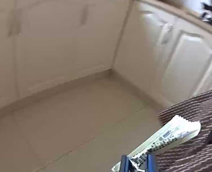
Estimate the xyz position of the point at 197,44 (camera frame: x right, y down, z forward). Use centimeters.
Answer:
(55.3, -28.1, 95.6)

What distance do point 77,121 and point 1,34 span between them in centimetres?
71.5

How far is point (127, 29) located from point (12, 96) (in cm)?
97.4

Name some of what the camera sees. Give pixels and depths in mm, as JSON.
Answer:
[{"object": "pale green wrapper", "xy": [166, 139], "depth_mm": 112}]

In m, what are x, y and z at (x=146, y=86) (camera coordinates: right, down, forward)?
(0.316, -0.004, 1.346)

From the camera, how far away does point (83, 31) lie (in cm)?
111.9

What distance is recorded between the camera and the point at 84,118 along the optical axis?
112.7 centimetres

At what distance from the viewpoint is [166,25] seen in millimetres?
1084

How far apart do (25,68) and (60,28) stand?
31.2 centimetres

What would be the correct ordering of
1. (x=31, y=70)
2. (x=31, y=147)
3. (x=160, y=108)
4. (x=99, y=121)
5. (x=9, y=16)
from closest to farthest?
(x=9, y=16)
(x=31, y=147)
(x=31, y=70)
(x=99, y=121)
(x=160, y=108)

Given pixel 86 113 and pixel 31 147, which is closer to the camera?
pixel 31 147

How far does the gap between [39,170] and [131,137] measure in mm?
608

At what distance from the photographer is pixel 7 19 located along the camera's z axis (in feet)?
2.358

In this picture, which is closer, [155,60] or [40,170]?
[40,170]

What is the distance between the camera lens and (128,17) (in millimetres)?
1301

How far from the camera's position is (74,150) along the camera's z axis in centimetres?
91.3

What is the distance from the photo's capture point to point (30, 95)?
43.23 inches

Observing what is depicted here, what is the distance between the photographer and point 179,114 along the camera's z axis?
49.4 cm
